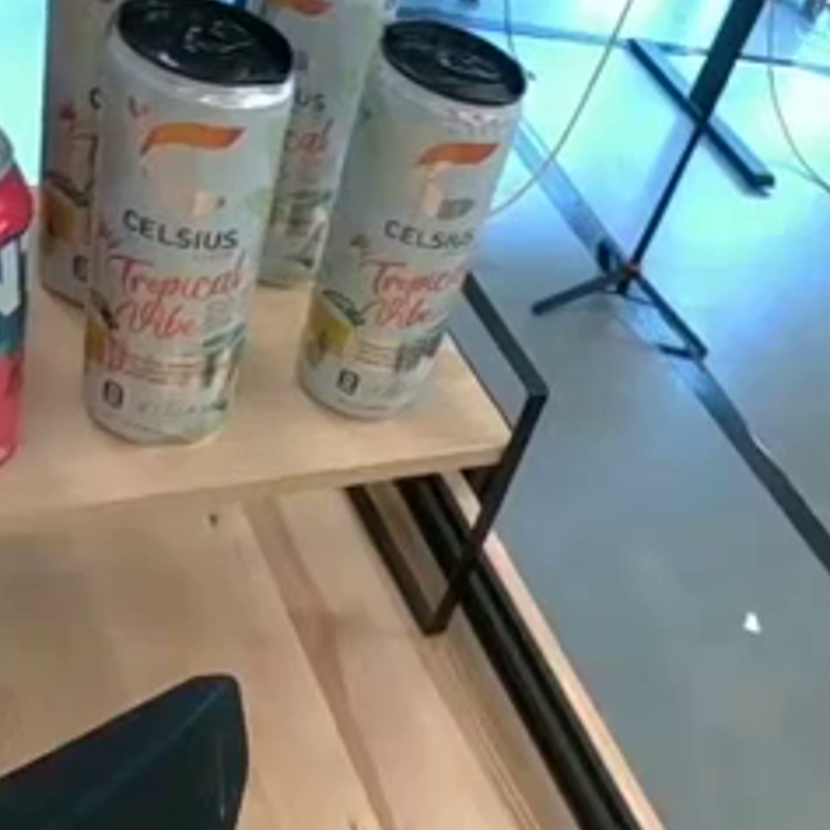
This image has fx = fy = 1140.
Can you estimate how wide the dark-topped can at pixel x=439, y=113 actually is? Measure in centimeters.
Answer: Something like 5.3 centimeters.
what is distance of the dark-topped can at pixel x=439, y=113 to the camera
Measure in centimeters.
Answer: The dark-topped can at pixel x=439, y=113 sits about 39.7 centimeters away.
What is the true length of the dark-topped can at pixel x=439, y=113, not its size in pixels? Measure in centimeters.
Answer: Estimated 15.9 centimeters.
